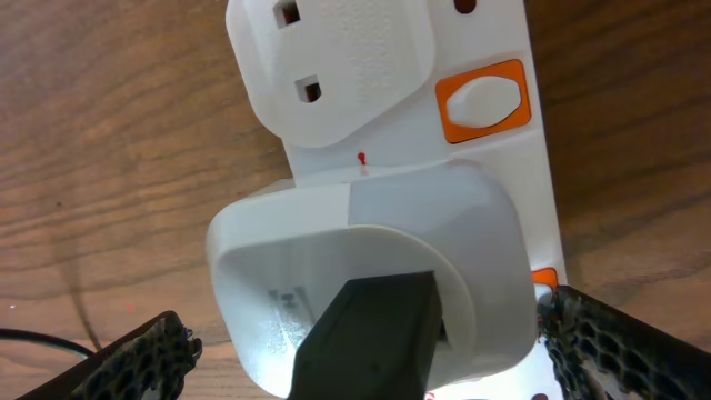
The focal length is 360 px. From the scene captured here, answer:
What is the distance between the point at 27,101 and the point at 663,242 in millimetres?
242

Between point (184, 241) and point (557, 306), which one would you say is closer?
point (557, 306)

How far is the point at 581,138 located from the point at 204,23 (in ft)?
0.411

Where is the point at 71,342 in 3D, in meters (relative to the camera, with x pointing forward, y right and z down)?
(0.186, -0.147, 0.075)

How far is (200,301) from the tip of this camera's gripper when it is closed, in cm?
9.5

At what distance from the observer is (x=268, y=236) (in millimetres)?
74

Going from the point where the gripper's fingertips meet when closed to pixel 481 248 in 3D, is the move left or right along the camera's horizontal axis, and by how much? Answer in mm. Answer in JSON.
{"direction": "right", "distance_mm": 24}

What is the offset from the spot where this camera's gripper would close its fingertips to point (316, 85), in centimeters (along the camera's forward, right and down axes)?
(0.1, -0.9, -6.5)

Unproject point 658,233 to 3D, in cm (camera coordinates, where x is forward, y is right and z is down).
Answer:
(10.4, 8.9, 1.0)

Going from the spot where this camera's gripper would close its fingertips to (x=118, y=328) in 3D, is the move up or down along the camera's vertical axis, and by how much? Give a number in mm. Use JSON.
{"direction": "down", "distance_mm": 31}

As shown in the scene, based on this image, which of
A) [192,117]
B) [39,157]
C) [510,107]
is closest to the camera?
[510,107]

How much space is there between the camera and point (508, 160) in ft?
0.290

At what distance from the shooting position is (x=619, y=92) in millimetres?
97

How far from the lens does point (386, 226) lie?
0.217 ft

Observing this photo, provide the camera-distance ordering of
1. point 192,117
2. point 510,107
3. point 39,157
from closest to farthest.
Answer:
point 510,107 < point 192,117 < point 39,157

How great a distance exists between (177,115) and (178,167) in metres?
0.021

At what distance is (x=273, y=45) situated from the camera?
91mm

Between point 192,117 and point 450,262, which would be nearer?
point 450,262

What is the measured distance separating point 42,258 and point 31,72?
0.092 meters

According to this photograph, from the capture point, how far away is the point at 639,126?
0.098 metres

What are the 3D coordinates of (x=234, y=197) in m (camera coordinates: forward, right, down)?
(0.140, -0.045, 0.000)

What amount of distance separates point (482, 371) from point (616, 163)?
0.073 meters

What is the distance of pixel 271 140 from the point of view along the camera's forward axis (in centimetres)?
12.9

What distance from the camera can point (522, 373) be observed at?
0.106m

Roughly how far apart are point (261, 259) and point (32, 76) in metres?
0.149

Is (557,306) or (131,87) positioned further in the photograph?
(131,87)

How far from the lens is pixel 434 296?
62 mm
